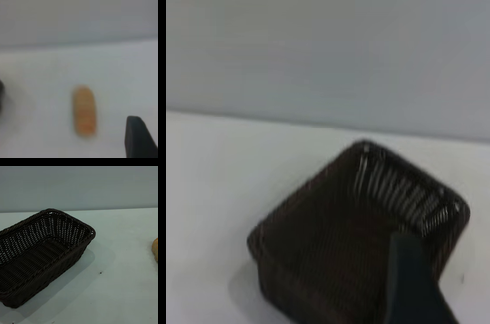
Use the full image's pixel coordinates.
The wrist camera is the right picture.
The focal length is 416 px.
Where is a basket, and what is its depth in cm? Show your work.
Location: (318, 235)
Opposite edges: (279, 308), (435, 178)
Size in pixels = sqrt((435 - 279)**2 + (308 - 178)**2) = 203 px
Actual size ~ 27.8 cm
Depth = focal length * actual size / size in pixels = 416 * 27.8 / 203 = 57.0 cm
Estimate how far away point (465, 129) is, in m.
0.877
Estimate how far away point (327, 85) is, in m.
0.755
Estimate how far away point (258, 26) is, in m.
0.657
